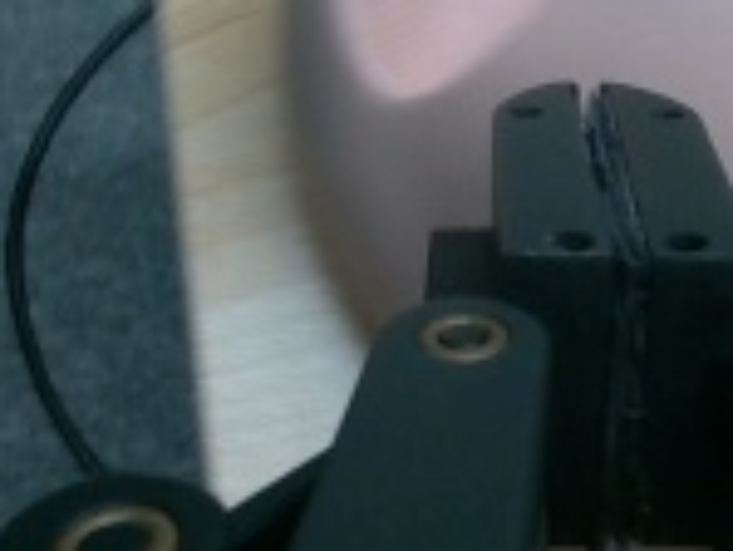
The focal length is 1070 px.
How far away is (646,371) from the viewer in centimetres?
8.1

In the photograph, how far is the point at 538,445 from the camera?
0.215ft

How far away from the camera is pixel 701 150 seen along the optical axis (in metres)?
0.094

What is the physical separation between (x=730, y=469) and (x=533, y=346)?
0.018m

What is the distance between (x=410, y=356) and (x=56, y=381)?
86.0 centimetres

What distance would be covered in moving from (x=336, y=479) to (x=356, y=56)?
4.48 inches

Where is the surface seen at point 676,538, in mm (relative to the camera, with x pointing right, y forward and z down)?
(24, 82, 20)

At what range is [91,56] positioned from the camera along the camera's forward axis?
993 millimetres

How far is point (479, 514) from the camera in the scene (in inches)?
2.41

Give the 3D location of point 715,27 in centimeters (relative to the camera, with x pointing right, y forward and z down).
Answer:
(4.7, 13.7, -3.3)

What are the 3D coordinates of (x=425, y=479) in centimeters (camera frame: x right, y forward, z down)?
(0.4, 6.4, 1.2)

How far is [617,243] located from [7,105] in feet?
3.146

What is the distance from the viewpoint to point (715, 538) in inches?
3.15

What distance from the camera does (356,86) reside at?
0.546 ft

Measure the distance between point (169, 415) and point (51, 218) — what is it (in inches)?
7.82

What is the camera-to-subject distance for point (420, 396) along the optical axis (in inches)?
2.80

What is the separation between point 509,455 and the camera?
6.5 cm
